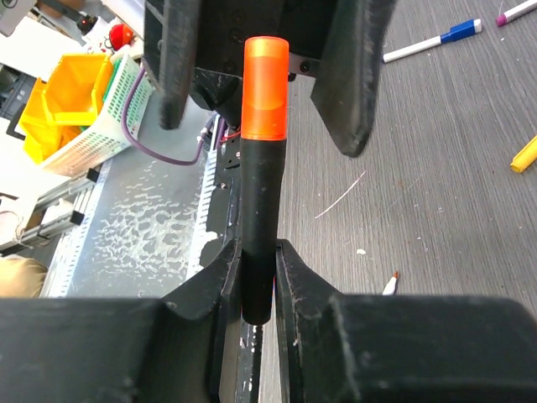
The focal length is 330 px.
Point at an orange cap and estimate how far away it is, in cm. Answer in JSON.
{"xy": [265, 52], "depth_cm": 10.2}
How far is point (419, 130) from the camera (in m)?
0.361
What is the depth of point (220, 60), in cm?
16.4
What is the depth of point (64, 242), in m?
0.747
